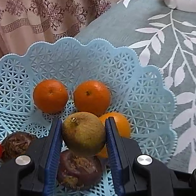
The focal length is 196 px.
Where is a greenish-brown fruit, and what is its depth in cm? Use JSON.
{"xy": [83, 134], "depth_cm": 10.4}
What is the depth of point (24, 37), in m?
1.217
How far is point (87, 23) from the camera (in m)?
0.779
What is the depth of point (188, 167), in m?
0.150
